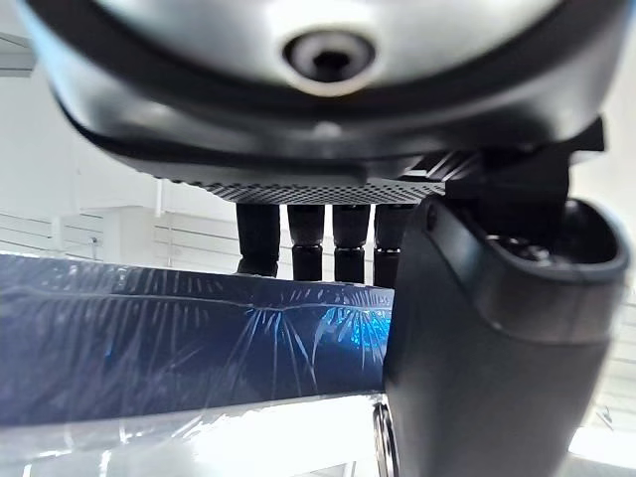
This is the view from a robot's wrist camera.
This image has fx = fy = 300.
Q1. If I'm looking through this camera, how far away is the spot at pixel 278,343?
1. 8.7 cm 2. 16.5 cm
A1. 1

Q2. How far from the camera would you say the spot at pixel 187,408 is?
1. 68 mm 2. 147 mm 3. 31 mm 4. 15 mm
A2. 1

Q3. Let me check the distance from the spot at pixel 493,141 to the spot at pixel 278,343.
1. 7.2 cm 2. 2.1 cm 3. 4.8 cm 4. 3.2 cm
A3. 1

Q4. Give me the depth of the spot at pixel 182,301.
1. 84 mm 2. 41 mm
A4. 1

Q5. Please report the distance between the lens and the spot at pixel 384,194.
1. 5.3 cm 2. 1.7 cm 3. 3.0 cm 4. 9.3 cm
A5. 4

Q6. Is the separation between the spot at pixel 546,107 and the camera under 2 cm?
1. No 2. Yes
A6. 1

